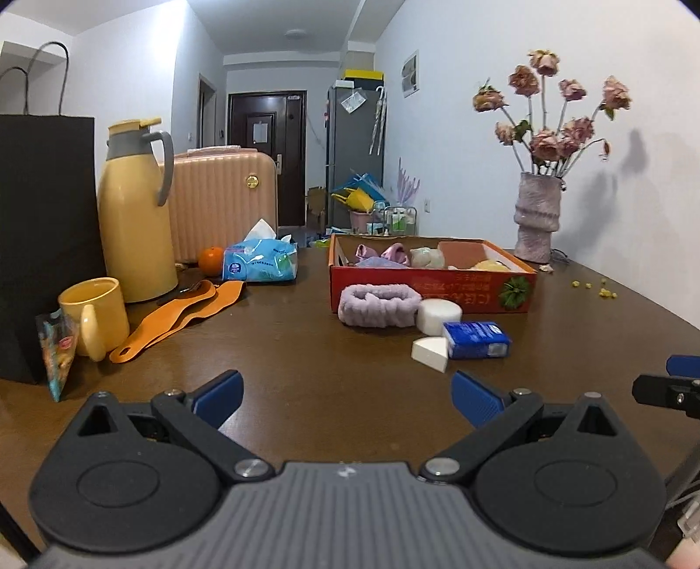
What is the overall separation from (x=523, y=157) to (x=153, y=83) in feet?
9.532

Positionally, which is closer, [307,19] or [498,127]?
[498,127]

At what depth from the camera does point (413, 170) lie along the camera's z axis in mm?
2338

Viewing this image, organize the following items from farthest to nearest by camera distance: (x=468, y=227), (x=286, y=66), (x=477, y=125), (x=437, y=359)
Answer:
1. (x=286, y=66)
2. (x=468, y=227)
3. (x=477, y=125)
4. (x=437, y=359)

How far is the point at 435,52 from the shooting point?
5.458 ft

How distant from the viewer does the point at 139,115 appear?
7.025ft

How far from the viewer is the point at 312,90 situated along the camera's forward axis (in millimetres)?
4200

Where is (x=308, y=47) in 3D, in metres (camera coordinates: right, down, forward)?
(-0.543, -3.346, 3.537)

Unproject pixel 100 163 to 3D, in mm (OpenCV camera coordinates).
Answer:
(-2284, -1188, 2200)

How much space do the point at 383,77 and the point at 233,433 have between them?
3535 mm

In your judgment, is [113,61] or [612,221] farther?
[113,61]

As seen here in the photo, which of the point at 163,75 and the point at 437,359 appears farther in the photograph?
the point at 163,75

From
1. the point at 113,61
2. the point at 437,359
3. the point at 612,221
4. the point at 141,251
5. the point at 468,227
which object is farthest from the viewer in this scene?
the point at 113,61

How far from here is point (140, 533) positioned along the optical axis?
33 mm

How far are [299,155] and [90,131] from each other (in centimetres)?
458.4

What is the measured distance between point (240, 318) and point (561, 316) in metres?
0.521

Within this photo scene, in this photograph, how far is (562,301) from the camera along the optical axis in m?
0.536

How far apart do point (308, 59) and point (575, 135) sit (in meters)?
4.506

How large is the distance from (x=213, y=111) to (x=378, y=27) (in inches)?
92.23

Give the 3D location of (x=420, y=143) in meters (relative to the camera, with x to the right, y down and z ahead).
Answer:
(0.518, -1.066, 2.153)

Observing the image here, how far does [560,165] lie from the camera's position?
67.7 cm

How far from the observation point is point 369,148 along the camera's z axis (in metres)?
3.067

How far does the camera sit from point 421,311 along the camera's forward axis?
424mm
